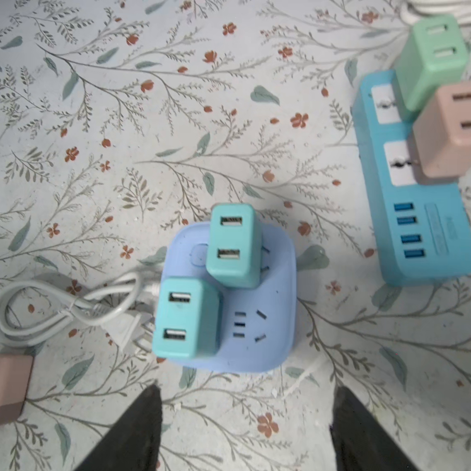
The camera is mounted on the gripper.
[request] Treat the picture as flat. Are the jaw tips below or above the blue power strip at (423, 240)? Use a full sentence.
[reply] In the picture, the jaw tips are below the blue power strip at (423, 240).
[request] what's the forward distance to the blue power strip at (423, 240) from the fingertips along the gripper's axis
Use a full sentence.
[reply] The forward offset of the blue power strip at (423, 240) from the gripper's fingertips along the gripper's axis is 10.0 cm.
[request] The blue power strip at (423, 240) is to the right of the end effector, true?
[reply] Yes.
